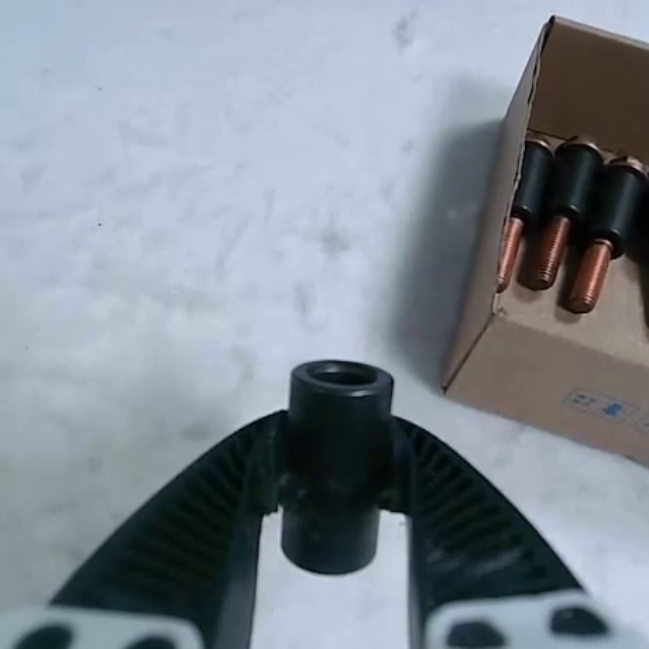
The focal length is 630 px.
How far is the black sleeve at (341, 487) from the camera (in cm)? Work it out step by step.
Physical span: about 4.4 cm
Edges: (341, 361), (341, 573)
Apparent span = 573 - 361 = 212 px
Distance = focal length * physical span / apparent span = 630 * 4.4 / 212 = 13.1 cm
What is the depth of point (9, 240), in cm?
22.1
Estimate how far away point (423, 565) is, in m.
0.09
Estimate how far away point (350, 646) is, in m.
0.17
